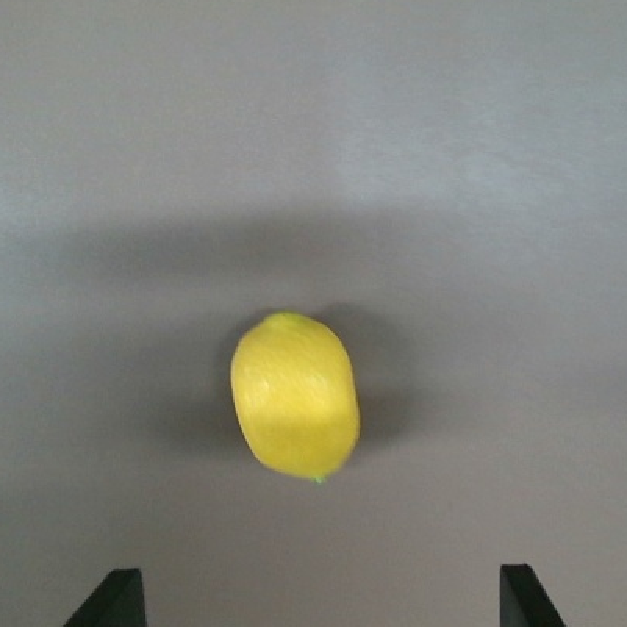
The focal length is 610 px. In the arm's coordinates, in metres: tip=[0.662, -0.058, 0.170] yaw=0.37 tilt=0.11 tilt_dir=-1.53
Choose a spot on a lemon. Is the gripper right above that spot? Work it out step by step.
Lemon: pixel (296, 394)
Spot straight below the gripper: (347, 420)
Error right in the image ≈ -0.023 m
Error up in the image ≈ 0.014 m
Image right, in the arm's axes = (cos(yaw), sin(yaw)) = (cos(0.37), sin(0.37)) = (0.932, 0.362)
Image up, in the arm's axes = (-sin(yaw), cos(yaw)) = (-0.362, 0.932)
Move = error right · image right + error up · image up = -0.023 · (0.932, 0.362) + 0.014 · (-0.362, 0.932) = (-0.027, 0.005) m
Target = tip + move = (0.662, -0.058) + (-0.027, 0.005) = (0.635, -0.053) m
Distance to move = √((-0.027)² + 0.005²) = 0.027 m
Lined up (within 0.02 m)? 0.027 ≥ 0.02, so no
